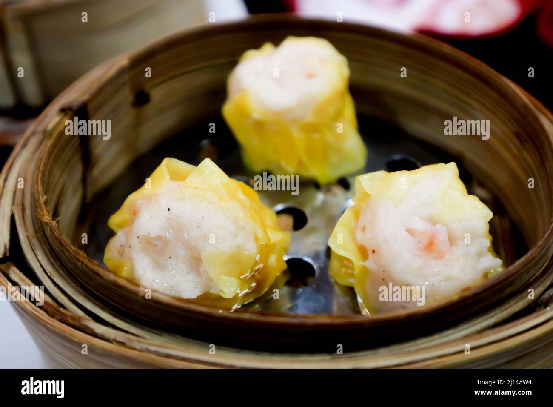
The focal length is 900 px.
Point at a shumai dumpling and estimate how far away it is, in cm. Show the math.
Location: (197, 236)
Opposite edges: (110, 217), (281, 256)
Apparent size = √((281 − 110)² + (256 − 217)²) = 175 px
Actual size ≈ 4.2 cm
Distance from the camera = focal length × actual size / apparent size = 900 × 4.2 / 175 = 21.6 cm
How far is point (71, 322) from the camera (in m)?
0.20
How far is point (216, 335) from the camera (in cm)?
19.0
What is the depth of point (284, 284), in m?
0.23
